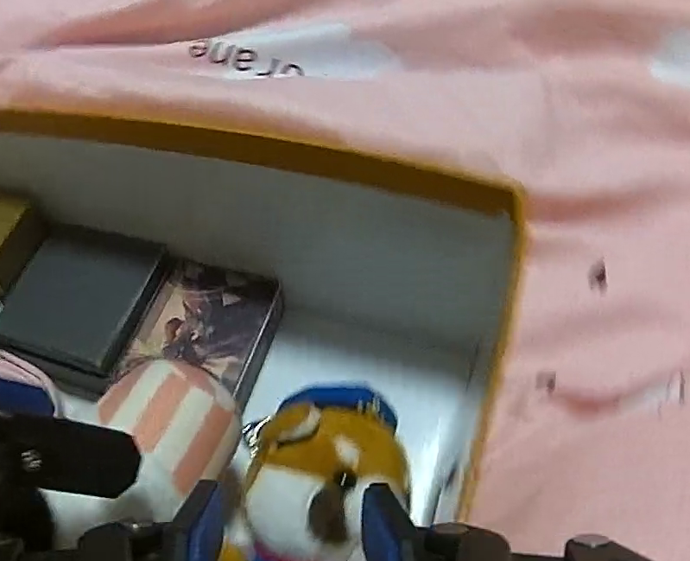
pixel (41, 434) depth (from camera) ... 5.2 inches
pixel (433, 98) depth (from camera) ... 14.1 inches
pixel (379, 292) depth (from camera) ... 11.3 inches
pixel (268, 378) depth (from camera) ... 11.6 inches
